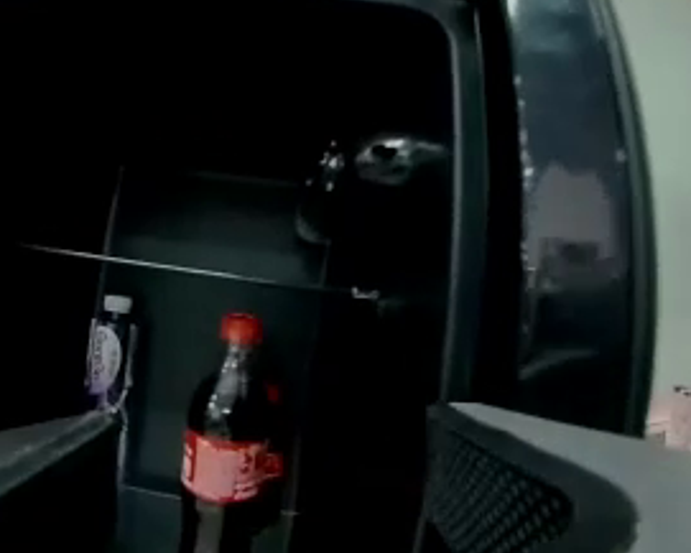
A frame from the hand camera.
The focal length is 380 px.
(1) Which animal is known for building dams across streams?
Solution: The beaver
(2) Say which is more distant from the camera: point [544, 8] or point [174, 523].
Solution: point [174, 523]
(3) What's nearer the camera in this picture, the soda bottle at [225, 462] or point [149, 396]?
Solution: the soda bottle at [225, 462]
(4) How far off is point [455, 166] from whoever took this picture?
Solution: 0.173 m
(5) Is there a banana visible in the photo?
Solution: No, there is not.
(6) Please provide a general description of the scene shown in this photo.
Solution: The photo looks into a very dark compartment with a glossy dark panel along its right side. A bottle of dark liquid with a red cap and a red label stands near the centre, and a smaller bottle with a pale cap is to its left. Parts of the gripper are visible at the lower left and lower right.
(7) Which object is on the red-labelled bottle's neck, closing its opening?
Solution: A red cap is on the neck of the bottle.
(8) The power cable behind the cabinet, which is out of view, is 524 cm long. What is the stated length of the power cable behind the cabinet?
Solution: 524 cm
